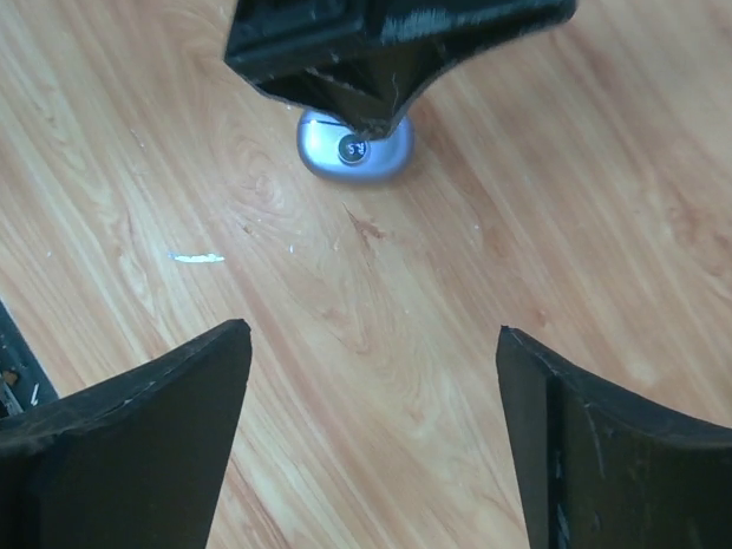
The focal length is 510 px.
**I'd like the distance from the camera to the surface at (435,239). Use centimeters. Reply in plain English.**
Seen from the camera, the surface at (435,239) lies at a depth of 29 cm.

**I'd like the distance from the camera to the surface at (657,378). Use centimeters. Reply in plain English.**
Seen from the camera, the surface at (657,378) lies at a depth of 28 cm.

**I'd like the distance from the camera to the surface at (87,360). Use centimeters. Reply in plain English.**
Seen from the camera, the surface at (87,360) lies at a depth of 30 cm.

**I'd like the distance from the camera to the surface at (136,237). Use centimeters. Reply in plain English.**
Seen from the camera, the surface at (136,237) lies at a depth of 30 cm.

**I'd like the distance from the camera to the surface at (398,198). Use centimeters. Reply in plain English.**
Seen from the camera, the surface at (398,198) lies at a depth of 29 cm.

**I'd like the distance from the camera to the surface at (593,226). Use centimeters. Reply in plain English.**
Seen from the camera, the surface at (593,226) lies at a depth of 28 cm.

